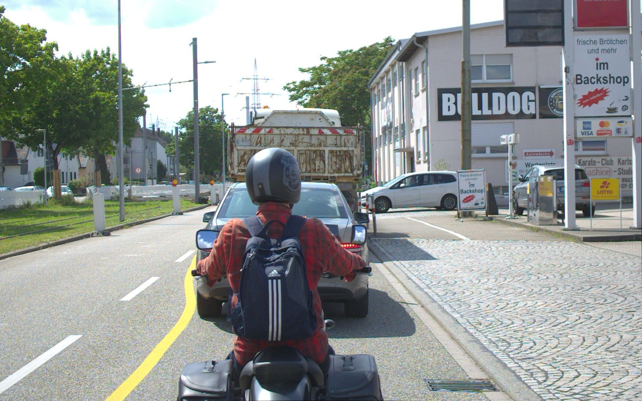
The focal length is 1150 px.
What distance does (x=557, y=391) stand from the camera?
8167 mm

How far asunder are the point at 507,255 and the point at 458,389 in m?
12.1

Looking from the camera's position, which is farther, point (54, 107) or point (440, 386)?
point (54, 107)

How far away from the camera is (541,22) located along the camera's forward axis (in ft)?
83.3

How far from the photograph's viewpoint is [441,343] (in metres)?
10.8

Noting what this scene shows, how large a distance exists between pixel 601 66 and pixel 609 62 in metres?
0.19

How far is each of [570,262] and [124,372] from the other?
10596mm

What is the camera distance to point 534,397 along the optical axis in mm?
7904

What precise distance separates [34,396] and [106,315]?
4640 millimetres

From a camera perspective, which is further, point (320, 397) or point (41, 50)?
point (41, 50)

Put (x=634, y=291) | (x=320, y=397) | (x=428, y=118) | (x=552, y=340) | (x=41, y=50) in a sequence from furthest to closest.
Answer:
(x=41, y=50), (x=428, y=118), (x=634, y=291), (x=552, y=340), (x=320, y=397)

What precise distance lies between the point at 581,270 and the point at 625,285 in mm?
2341

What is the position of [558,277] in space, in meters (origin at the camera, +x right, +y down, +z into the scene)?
(3.37, 1.13, 16.08)

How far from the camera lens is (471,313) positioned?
12.7 metres

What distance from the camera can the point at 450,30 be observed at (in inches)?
1939

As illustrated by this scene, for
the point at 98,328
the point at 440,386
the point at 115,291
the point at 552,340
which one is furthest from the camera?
the point at 115,291

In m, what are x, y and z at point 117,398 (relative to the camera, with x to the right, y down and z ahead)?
(-1.42, 1.42, 8.09)

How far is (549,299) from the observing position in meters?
13.6

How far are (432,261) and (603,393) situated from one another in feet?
39.0

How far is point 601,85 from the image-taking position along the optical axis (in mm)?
25599

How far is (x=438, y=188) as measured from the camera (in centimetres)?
4641

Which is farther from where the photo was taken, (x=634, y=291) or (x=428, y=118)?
(x=428, y=118)

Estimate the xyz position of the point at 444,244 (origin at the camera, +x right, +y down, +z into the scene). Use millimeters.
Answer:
(2634, 1006, 23987)
